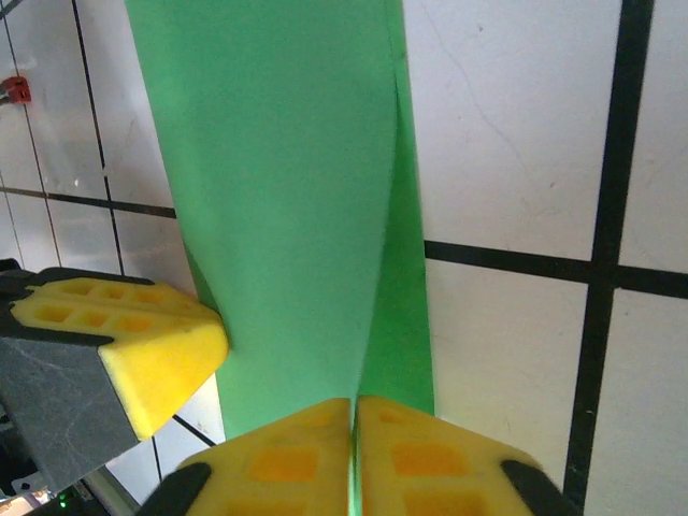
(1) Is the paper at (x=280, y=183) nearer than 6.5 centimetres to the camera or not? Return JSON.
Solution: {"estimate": false}
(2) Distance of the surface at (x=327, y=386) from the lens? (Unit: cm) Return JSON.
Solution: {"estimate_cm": 12.1}
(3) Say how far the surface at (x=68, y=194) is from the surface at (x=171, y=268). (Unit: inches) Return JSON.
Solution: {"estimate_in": 4.4}
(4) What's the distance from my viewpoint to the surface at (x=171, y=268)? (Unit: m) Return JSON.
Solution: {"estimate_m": 0.171}
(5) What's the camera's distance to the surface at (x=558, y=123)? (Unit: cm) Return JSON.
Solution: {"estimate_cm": 6.9}
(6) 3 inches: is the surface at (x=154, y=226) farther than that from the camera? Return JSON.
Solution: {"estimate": true}
